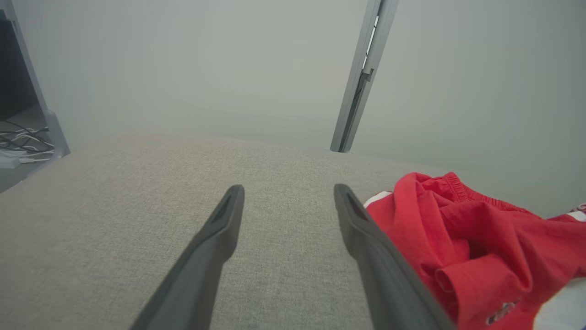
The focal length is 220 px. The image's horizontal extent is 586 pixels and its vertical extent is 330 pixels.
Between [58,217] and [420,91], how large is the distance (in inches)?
31.11

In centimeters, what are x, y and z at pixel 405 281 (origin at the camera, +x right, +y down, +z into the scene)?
(3.0, 2.8, 6.0)

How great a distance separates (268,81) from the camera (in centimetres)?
63.6

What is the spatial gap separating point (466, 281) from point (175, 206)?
0.264 m

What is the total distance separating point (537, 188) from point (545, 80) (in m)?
0.383

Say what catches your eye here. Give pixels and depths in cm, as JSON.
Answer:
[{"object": "shorts", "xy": [480, 247], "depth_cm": 18.4}]

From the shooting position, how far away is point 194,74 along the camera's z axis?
2.068ft

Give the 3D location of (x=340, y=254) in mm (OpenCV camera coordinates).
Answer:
(46, 76, 220)

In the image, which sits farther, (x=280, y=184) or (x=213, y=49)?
(x=213, y=49)

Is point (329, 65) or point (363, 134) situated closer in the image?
point (329, 65)

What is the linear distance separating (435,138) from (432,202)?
2.058 feet

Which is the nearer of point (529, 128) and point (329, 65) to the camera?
point (329, 65)

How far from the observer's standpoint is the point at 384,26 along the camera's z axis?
56.4 cm

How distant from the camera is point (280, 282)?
19.0 centimetres

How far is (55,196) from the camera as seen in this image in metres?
0.240

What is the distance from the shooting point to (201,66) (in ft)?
2.032

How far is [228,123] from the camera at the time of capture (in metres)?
0.707

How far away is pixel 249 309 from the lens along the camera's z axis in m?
0.170
